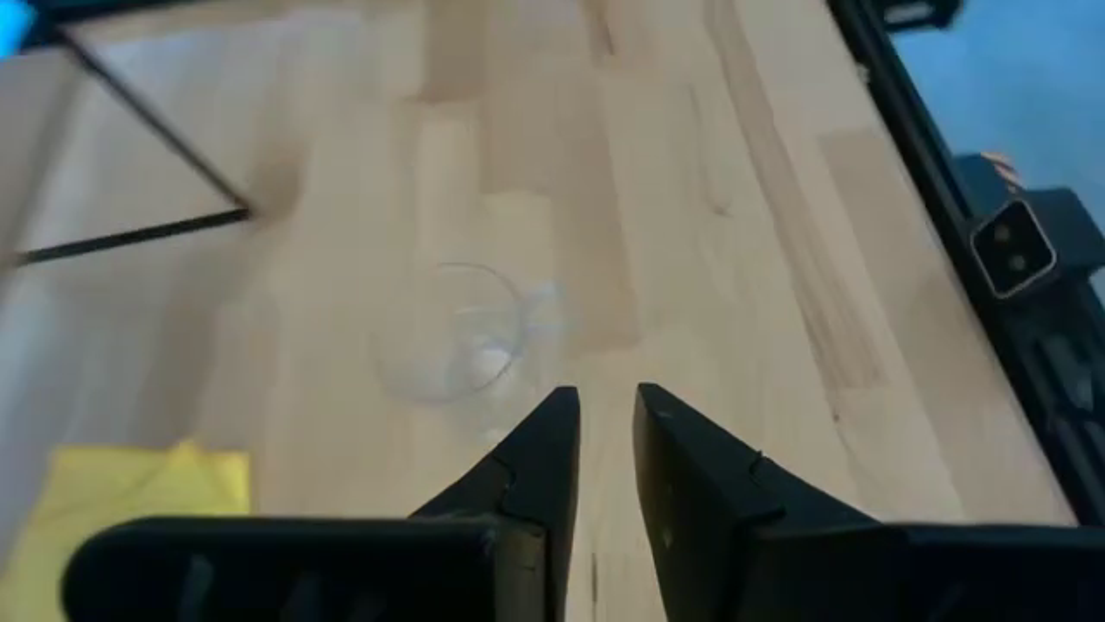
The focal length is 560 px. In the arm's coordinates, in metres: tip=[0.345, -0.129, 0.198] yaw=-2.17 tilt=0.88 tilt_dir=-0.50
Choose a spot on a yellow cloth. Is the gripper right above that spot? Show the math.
Yellow cloth: at (113, 484)
Where the gripper would land: (628, 551)
Error right in the picture: about -0.305 m
Error up in the picture: about 0.040 m
Picture right, in the arm's axes = (cos(yaw), sin(yaw)) = (cos(-2.17), sin(-2.17)) = (-0.564, -0.826)
Picture up, in the arm's axes = (-sin(yaw), cos(yaw)) = (0.826, -0.564)
Move = error right * picture right + error up * picture up = -0.305 * (-0.564, -0.826) + 0.040 * (0.826, -0.564) = (0.205, 0.229) m
Target = tip + move = (0.345, -0.129) + (0.205, 0.229) = (0.550, 0.100) m
Distance to move = sqrt(0.205^2 + 0.229^2) = 0.307 m
Lined up (within 0.02 m)? 0.307 >= 0.02, so no
